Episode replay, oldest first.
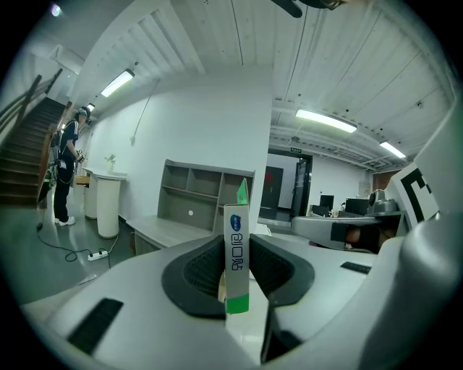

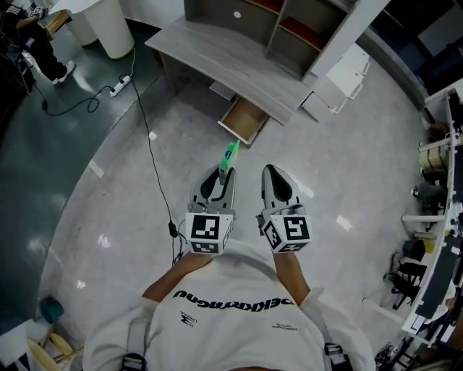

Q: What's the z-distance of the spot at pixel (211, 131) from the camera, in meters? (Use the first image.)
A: 1.050 metres
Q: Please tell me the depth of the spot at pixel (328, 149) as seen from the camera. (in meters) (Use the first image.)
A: 3.021 metres
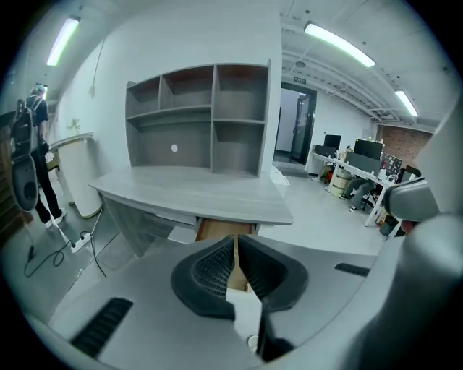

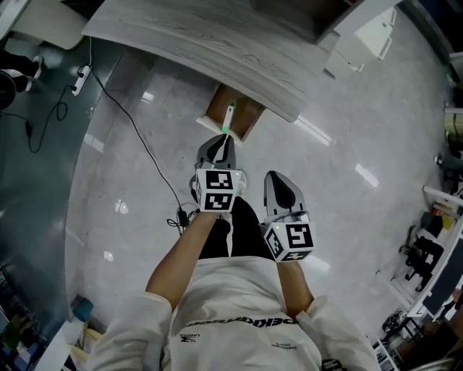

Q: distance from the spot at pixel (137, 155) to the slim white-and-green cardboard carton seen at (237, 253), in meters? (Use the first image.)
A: 1.751 metres
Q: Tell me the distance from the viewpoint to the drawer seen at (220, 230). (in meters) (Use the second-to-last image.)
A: 0.391 metres
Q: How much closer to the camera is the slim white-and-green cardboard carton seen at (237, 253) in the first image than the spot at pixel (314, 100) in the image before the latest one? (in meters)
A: 2.383 metres
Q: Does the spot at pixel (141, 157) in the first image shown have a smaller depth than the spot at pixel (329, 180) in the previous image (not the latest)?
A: Yep
